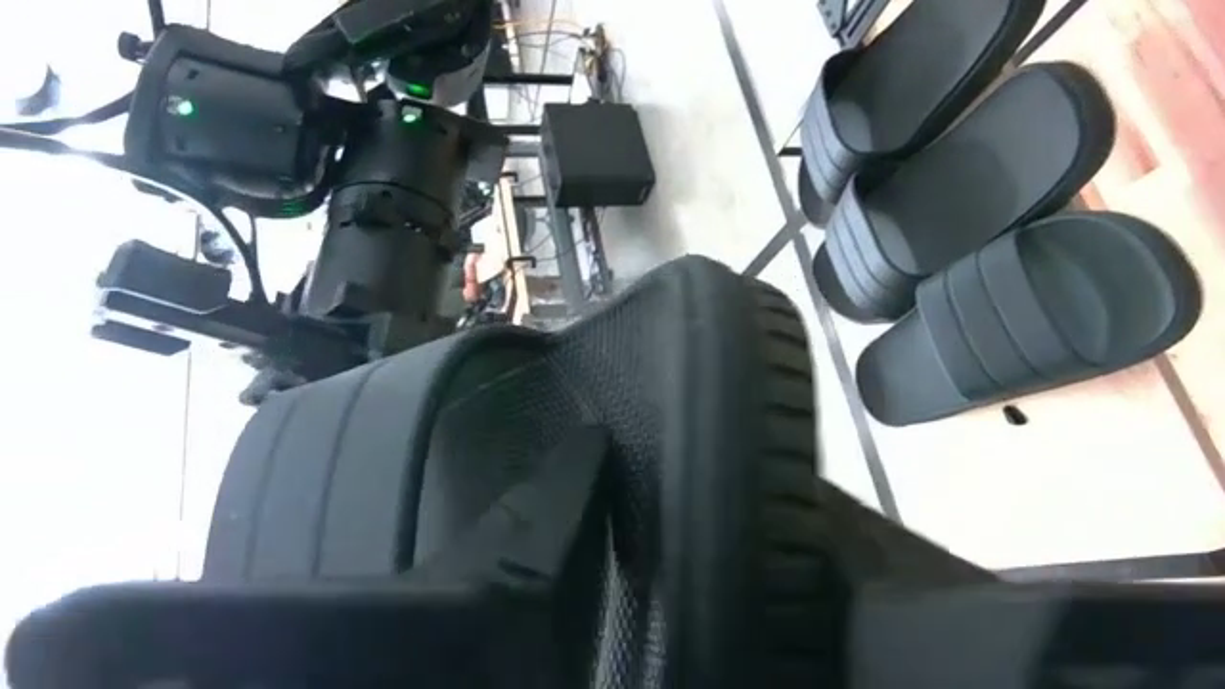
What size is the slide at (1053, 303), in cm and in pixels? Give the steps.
Physical span ≈ 22.7 cm
Edges: (858, 369), (1185, 260)
Apparent span = sqrt((1185 - 858)^2 + (369 - 260)^2) = 345 px
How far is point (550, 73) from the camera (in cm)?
473.1
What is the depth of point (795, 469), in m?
0.076
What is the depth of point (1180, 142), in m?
0.437
